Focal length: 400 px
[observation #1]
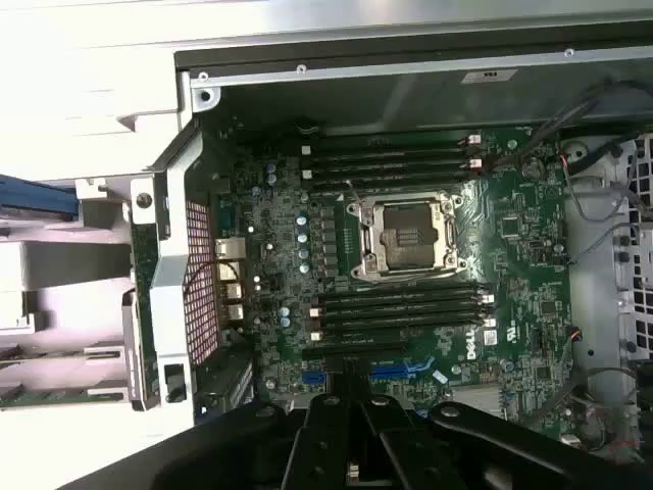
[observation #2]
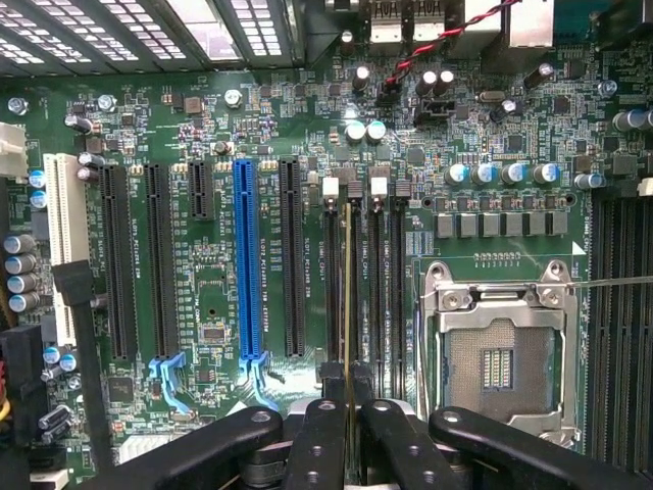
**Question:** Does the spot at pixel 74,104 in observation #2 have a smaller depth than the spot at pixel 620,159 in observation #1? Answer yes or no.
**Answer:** Yes

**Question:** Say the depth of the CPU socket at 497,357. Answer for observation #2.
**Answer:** 18.9cm

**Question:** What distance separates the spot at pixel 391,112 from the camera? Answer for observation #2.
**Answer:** 18.4cm

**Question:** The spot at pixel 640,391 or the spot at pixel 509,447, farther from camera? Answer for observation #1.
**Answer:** The spot at pixel 640,391

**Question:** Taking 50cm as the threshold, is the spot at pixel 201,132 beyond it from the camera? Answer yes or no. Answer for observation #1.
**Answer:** No

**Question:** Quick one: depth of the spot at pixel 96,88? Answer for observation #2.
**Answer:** 18.4cm

